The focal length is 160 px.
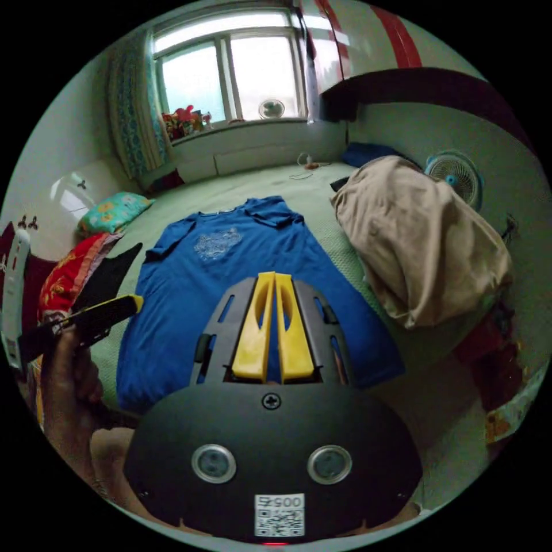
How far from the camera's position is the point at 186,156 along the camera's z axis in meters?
1.27

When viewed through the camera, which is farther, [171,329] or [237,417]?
[171,329]

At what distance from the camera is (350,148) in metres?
1.33

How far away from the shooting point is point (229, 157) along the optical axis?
4.588ft

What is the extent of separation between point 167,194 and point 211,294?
158.9 cm

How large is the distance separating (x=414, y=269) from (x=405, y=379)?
0.603ft

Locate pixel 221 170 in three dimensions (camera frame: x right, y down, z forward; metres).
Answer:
(-0.628, -1.184, 1.472)

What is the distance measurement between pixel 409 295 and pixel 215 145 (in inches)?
78.26

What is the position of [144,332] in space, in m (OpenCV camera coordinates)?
(-0.303, 0.122, 0.276)

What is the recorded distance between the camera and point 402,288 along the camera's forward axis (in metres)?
0.18

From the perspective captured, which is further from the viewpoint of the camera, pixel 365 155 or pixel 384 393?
pixel 365 155

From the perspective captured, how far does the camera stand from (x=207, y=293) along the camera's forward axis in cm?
33.8

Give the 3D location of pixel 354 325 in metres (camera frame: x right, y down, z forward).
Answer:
(0.126, 0.078, 0.246)

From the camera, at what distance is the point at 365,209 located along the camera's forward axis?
0.801 feet

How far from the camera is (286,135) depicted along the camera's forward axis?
1.32m

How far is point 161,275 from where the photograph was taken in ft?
1.28

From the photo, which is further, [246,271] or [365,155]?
[365,155]

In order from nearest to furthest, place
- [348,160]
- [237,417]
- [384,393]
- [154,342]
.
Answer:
[237,417] < [384,393] < [154,342] < [348,160]

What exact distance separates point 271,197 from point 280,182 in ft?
1.31

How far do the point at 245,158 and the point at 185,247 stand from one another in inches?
60.44

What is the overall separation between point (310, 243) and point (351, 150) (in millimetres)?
1736

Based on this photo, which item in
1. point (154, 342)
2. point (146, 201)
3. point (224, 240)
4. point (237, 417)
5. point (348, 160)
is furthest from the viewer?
point (348, 160)

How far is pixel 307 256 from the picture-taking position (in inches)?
14.66
